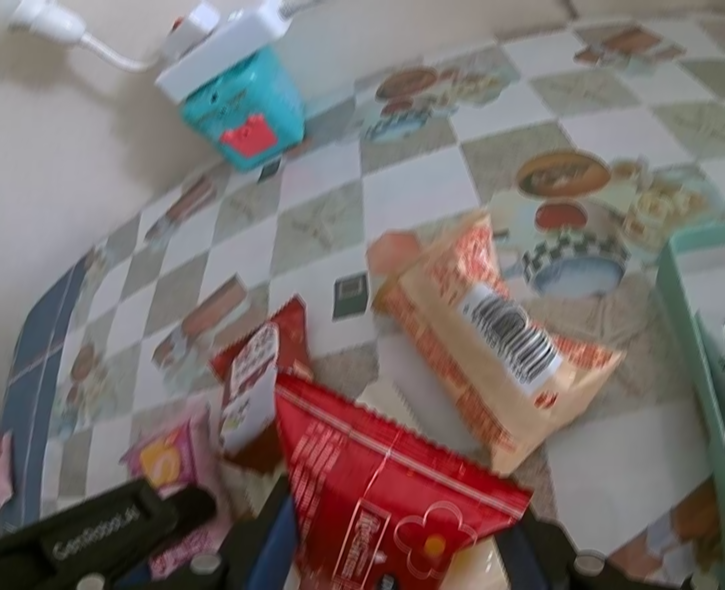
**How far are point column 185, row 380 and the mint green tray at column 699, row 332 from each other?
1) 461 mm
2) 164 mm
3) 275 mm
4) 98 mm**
3

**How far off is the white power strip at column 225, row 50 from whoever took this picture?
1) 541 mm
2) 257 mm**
2

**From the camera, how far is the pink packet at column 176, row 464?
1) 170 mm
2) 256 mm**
1

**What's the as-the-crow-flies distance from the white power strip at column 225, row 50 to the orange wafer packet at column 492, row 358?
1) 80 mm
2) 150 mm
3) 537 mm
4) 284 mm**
4

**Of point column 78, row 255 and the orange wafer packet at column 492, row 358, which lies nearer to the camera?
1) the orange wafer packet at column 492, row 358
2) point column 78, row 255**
1

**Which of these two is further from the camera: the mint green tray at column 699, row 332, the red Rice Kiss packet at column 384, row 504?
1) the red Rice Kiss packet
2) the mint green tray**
2

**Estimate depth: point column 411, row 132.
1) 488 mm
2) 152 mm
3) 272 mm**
3

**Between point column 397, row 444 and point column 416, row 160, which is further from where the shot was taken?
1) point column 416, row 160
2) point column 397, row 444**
1

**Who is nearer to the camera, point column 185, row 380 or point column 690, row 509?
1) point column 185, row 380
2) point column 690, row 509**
2

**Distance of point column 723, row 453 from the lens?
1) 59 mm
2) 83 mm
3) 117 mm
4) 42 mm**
2

